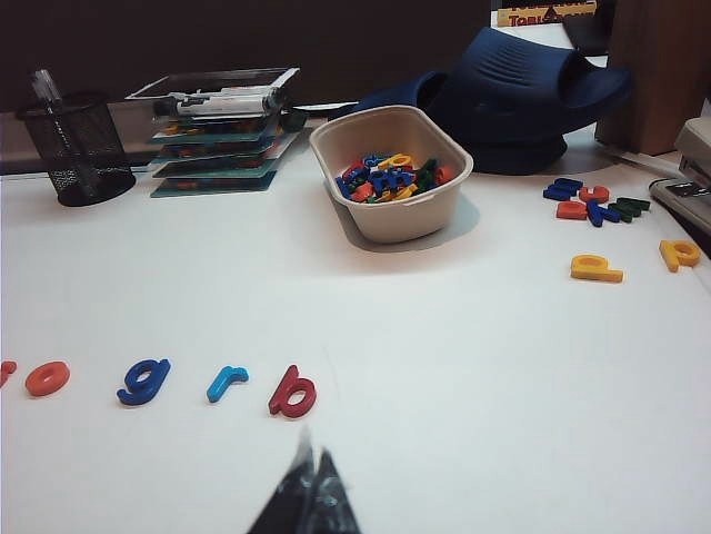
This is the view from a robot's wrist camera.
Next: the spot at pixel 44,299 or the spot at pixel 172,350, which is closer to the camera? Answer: the spot at pixel 172,350
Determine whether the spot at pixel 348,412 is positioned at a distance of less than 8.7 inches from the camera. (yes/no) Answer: no
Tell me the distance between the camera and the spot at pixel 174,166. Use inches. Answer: 22.2 inches
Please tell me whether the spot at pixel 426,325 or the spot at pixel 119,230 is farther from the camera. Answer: the spot at pixel 119,230
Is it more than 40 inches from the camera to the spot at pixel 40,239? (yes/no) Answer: no
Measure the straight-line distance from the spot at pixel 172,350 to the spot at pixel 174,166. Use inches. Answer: 11.6 inches
